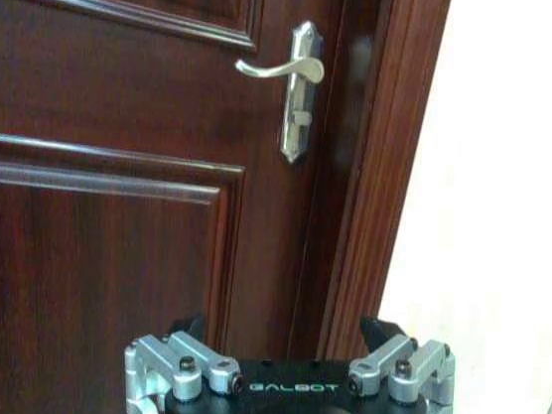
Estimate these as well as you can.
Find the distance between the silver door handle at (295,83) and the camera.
47.1 centimetres
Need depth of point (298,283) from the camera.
56.8 centimetres
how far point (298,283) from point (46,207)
39.2 centimetres
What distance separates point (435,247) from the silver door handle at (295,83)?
28.9 centimetres
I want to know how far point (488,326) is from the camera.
59.2 centimetres
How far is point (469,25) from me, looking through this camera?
43.3 centimetres
